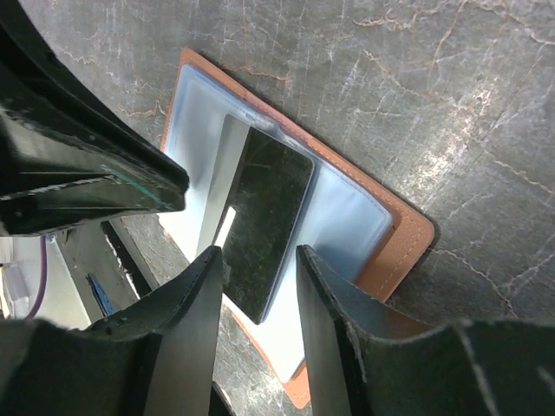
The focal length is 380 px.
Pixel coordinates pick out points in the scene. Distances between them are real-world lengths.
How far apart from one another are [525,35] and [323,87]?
6.5 cm

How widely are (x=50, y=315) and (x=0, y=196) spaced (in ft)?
1.431

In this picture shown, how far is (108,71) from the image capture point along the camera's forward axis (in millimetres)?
285

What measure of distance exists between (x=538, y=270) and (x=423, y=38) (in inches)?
2.91

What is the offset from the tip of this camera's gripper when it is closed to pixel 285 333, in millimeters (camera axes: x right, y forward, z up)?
(11, 14, -37)

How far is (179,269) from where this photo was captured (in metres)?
0.240

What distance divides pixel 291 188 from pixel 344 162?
25 millimetres

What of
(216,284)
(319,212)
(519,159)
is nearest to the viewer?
(519,159)

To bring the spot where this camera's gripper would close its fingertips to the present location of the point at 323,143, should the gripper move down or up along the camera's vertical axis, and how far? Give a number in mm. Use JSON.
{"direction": "up", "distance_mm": 43}

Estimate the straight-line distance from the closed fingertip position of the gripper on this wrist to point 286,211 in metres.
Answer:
0.020

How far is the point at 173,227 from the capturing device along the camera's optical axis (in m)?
0.225

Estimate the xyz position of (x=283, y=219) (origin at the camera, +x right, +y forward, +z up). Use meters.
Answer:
(0.002, 0.156, -0.005)

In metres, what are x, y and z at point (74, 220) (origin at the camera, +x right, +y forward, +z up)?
(-0.096, 0.172, -0.006)

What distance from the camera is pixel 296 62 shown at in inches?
5.96

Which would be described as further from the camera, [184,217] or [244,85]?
[184,217]

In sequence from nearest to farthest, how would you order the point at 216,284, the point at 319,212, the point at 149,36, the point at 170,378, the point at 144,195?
the point at 170,378
the point at 216,284
the point at 319,212
the point at 144,195
the point at 149,36

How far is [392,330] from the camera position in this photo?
69mm

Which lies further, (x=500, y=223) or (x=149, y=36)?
(x=149, y=36)

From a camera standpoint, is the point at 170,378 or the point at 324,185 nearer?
the point at 170,378

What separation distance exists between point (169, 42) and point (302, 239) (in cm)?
14.8

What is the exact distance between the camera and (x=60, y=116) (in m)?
0.142

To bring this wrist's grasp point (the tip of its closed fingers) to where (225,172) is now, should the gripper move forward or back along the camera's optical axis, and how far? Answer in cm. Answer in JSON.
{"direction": "forward", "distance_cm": 3.0}

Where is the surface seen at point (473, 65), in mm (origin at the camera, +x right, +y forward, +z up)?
(55, 107, 40)

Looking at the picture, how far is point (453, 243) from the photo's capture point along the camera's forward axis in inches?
4.57

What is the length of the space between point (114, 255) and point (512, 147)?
0.305 m

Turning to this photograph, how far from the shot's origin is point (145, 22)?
0.773 feet

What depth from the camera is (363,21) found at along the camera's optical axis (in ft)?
0.421
